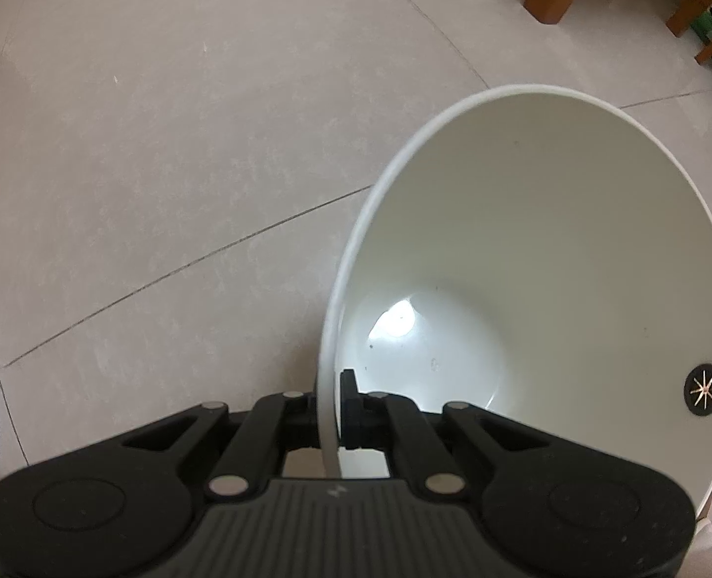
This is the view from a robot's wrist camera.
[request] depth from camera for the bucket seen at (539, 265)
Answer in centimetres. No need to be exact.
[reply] 22
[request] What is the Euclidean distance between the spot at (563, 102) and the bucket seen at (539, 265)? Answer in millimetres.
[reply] 112
